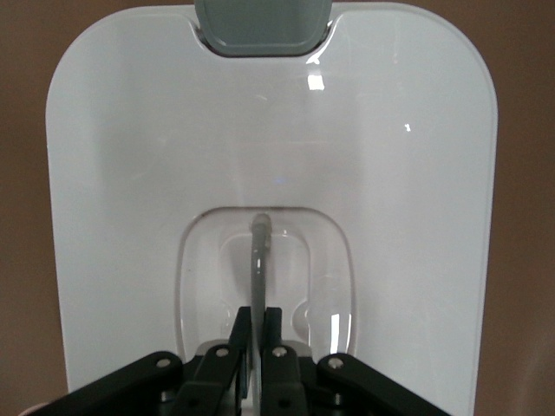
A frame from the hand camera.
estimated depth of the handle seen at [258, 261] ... 0.164 metres
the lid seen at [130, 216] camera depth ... 0.174 metres
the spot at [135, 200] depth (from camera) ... 0.173 metres
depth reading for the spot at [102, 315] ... 0.181 metres
